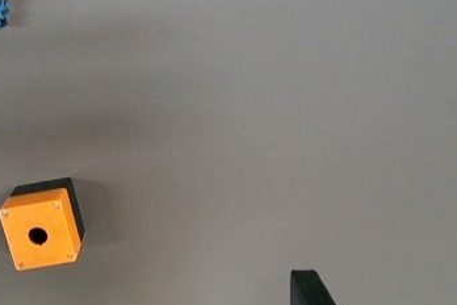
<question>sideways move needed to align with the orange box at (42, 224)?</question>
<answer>13.2 cm to the left.</answer>
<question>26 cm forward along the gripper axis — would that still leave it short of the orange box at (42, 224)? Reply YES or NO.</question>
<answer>YES.</answer>
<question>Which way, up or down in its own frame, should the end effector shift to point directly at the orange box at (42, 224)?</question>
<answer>Down.</answer>
